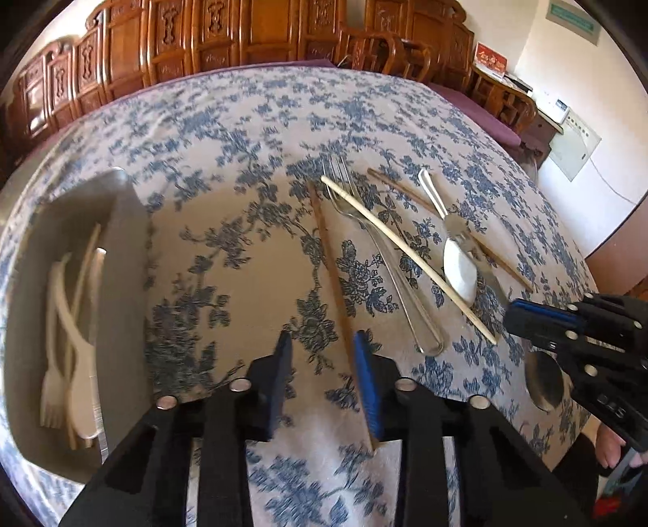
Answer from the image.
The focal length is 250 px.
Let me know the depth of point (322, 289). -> ~16.3 centimeters.
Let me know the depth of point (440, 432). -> ~5.4 centimeters.
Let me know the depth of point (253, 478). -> ~9.9 centimeters.
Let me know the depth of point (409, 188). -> ~22.9 centimeters.
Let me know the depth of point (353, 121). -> ~28.9 centimeters.
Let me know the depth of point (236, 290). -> ~15.4 centimeters.
